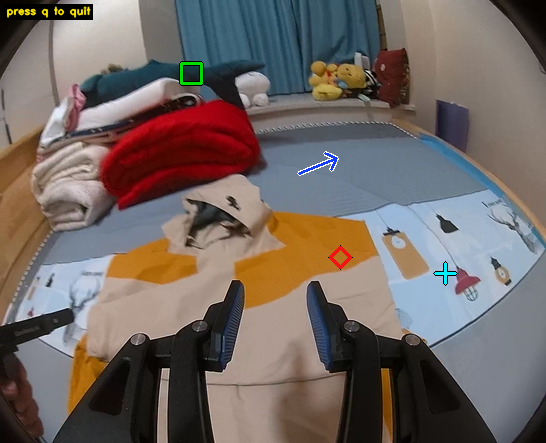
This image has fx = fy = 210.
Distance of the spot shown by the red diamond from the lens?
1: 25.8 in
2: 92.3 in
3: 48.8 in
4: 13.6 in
4: 13.6 in
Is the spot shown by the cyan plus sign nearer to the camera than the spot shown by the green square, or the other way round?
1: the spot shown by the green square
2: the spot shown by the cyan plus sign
2: the spot shown by the cyan plus sign
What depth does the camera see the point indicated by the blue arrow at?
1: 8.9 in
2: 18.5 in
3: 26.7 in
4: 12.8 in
3: 26.7 in
